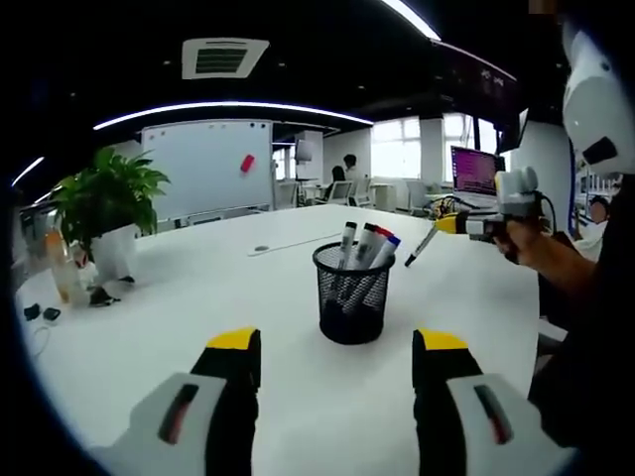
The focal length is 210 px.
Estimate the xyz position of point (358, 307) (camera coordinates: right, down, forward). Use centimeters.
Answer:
(3.0, 7.3, 21.2)

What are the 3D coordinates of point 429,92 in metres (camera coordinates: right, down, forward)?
(2.049, -3.039, 3.168)

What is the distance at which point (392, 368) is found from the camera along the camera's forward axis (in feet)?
0.612

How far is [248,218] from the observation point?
99.5 cm

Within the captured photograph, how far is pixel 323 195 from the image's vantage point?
3.761 meters

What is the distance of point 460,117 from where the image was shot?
3825mm

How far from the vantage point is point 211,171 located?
1139 millimetres

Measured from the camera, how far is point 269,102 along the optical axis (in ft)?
11.705

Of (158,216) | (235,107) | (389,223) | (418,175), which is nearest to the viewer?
(389,223)

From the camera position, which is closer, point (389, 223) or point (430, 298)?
point (430, 298)

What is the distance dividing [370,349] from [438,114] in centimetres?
609.0

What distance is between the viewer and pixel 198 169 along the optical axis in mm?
1081

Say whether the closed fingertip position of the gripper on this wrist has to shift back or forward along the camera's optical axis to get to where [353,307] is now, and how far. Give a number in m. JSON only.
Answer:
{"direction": "forward", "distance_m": 0.088}

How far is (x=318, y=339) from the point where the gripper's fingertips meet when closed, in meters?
0.137

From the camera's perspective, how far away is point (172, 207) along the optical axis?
1027 millimetres

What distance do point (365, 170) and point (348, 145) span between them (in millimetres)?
1056

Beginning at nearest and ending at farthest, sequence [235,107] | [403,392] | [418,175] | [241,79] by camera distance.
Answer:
[403,392] → [241,79] → [235,107] → [418,175]

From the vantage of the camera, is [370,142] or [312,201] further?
[370,142]

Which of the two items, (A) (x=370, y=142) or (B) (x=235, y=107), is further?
(A) (x=370, y=142)

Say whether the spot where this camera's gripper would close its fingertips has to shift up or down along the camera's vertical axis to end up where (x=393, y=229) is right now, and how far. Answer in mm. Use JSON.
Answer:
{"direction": "up", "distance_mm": 86}

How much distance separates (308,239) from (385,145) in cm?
585.6

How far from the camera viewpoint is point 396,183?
210.49 inches

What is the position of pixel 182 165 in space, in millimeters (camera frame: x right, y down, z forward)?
(-929, -465, 1004)

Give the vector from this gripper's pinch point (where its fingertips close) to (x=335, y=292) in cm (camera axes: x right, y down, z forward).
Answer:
(0.8, 0.4, 8.7)

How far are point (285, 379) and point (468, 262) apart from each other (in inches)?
18.48

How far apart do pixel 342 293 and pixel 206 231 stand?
2.608 ft

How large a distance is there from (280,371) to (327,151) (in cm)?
746.2
